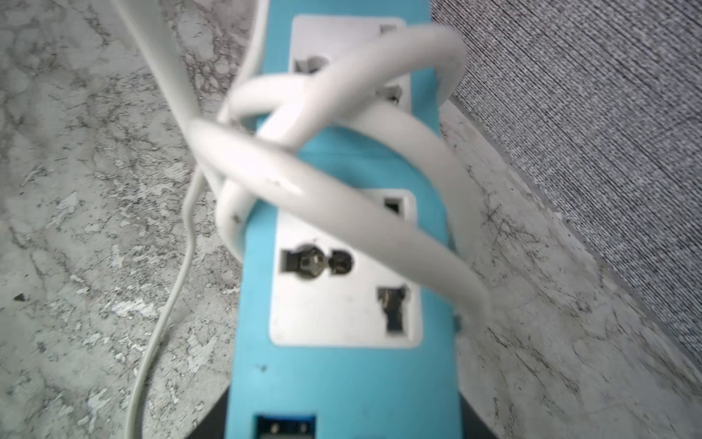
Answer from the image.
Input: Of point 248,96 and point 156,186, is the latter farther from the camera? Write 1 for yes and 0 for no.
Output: 1
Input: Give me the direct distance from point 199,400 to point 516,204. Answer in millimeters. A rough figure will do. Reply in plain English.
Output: It comes to 513 mm.
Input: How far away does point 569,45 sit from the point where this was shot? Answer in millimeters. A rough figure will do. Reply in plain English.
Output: Depth: 320 mm.
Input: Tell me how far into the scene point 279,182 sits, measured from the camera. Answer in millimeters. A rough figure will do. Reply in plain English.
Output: Close to 49 mm.
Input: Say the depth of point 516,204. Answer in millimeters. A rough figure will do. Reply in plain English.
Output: The camera is 423 mm from point 516,204.
